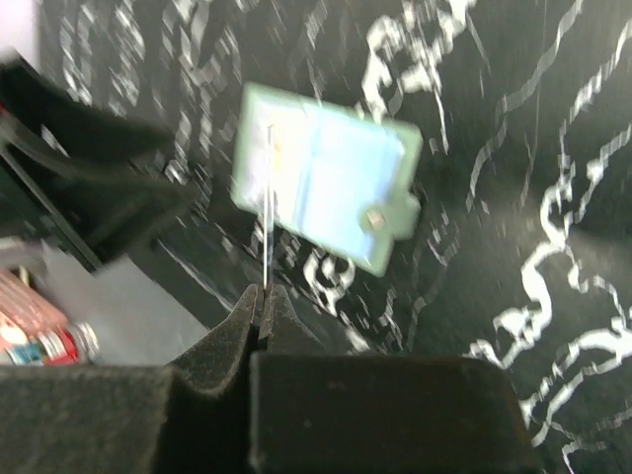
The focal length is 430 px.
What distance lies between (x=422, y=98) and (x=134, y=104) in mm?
347

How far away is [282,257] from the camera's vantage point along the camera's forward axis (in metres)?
0.379

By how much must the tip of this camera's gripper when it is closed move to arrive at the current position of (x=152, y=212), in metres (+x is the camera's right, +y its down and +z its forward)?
(-0.086, -0.034, 0.117)

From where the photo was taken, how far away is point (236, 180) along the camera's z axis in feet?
1.295

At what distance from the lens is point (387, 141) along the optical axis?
0.291 meters

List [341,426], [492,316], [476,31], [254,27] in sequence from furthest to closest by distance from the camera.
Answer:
[254,27]
[492,316]
[476,31]
[341,426]

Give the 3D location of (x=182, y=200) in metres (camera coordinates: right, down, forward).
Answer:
(-0.087, -0.023, 0.271)

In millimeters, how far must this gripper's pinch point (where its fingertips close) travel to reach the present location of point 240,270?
278

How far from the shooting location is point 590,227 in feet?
0.766

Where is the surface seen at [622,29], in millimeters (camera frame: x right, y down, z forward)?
(143, -97, 210)

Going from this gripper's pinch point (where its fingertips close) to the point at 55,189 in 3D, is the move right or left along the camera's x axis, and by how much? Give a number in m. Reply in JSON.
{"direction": "left", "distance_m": 0.126}

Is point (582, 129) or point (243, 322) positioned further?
point (582, 129)

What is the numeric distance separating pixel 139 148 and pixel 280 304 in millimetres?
265

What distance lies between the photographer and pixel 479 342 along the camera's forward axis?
0.931ft

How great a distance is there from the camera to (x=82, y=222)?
0.244m

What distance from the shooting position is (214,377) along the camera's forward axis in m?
0.067

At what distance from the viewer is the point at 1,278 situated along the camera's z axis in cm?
81.7

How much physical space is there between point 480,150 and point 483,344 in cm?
12.3

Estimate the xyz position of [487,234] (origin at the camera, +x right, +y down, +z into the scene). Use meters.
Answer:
(0.104, -0.001, 0.267)

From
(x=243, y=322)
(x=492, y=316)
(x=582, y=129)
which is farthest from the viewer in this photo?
(x=492, y=316)

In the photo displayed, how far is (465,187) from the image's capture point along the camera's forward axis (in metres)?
0.269

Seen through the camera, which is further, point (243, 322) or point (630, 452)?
point (630, 452)

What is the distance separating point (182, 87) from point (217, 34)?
7.1 cm

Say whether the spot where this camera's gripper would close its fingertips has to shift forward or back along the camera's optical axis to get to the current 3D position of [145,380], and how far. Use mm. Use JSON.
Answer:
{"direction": "back", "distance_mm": 116}

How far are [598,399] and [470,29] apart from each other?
0.221 m

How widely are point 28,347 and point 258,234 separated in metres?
0.490

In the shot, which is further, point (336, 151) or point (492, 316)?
point (336, 151)
